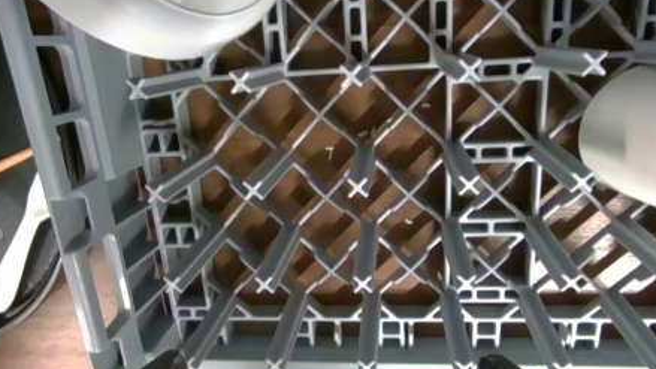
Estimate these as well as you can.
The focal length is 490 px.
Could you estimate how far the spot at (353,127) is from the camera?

Approx. 29.9 centimetres

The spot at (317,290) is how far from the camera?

Approx. 33.6 centimetres

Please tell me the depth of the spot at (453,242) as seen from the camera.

Approx. 27.3 centimetres

